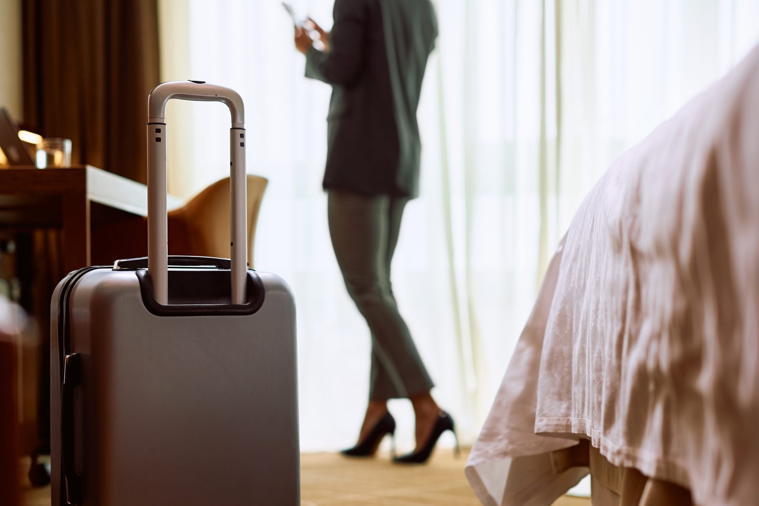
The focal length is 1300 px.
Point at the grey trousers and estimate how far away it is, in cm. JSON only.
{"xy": [374, 288], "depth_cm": 431.9}
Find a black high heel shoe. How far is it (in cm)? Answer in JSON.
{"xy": [430, 441], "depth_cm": 424.0}
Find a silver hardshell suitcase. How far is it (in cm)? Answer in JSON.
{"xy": [177, 409], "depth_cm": 224.4}
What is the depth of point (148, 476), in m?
2.22
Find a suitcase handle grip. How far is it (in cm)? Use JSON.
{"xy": [160, 182], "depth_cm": 230.5}
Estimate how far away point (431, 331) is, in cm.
479.6
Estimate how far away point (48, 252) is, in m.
4.71
